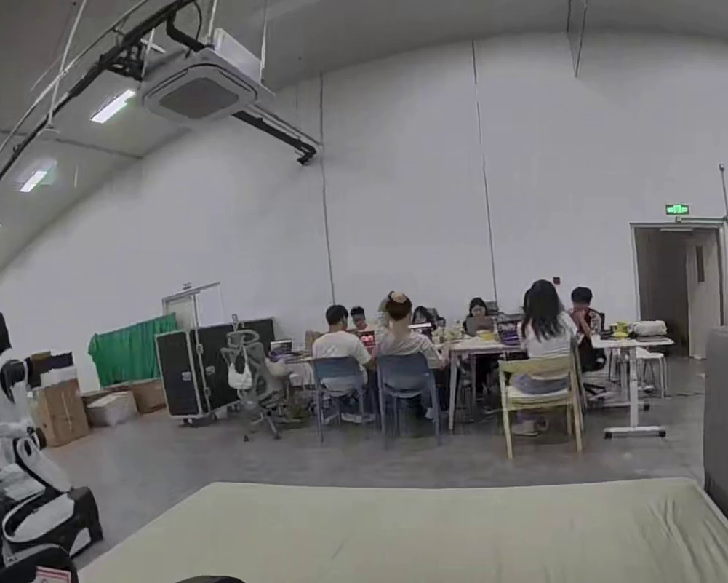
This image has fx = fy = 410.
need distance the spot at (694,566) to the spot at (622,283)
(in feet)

17.8ft

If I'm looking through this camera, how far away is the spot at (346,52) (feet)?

21.2ft

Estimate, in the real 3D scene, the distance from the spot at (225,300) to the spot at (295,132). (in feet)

10.7ft

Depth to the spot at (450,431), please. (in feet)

11.5ft

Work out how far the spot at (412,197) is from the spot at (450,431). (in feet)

12.8ft

